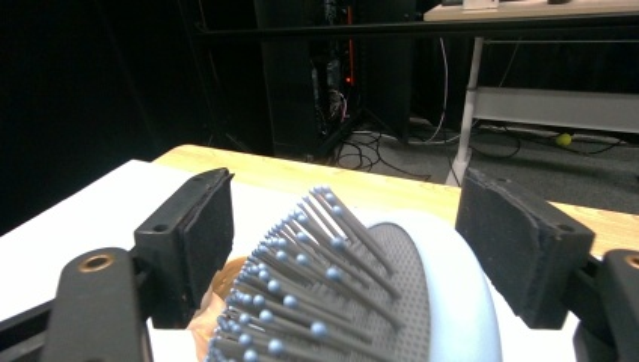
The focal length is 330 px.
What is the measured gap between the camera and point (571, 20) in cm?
75.3

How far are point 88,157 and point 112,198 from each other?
862 mm

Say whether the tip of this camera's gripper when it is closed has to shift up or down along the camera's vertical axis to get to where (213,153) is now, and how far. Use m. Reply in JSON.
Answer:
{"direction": "up", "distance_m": 0.054}

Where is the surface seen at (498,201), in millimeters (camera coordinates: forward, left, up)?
(87, -48, -5)

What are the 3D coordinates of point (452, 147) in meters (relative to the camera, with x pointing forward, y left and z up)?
(1.792, -0.735, 0.184)

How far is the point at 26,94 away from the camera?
3.100 ft

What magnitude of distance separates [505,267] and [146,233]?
0.087 metres

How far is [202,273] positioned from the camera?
0.083 metres

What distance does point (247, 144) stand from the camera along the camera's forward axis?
158.2cm

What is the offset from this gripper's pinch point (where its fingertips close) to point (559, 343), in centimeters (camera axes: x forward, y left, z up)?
(11.0, -15.6, -10.4)

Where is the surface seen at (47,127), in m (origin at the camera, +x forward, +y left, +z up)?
(1.003, 0.838, 0.164)

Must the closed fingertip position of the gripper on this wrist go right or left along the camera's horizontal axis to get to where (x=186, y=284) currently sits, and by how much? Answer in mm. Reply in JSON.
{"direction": "left", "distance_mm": 39}

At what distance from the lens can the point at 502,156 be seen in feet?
5.626

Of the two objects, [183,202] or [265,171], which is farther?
[265,171]

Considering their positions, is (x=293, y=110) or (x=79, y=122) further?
(x=293, y=110)

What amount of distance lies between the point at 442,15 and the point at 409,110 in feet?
1.970

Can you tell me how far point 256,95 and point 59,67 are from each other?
666mm

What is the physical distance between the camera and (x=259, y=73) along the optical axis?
4.374ft

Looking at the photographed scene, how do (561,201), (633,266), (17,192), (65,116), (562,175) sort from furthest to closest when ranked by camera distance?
(562,175)
(561,201)
(65,116)
(17,192)
(633,266)

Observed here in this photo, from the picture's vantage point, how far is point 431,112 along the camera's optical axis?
165.2 cm

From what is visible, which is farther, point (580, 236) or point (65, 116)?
point (65, 116)

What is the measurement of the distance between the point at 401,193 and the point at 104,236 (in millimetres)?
355

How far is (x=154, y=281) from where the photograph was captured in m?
0.072

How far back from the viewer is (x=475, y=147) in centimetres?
182.1

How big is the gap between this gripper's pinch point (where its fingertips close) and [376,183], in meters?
0.328

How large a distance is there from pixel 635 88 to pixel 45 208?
2.261m

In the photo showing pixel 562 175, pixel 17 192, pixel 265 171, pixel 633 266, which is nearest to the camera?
pixel 633 266
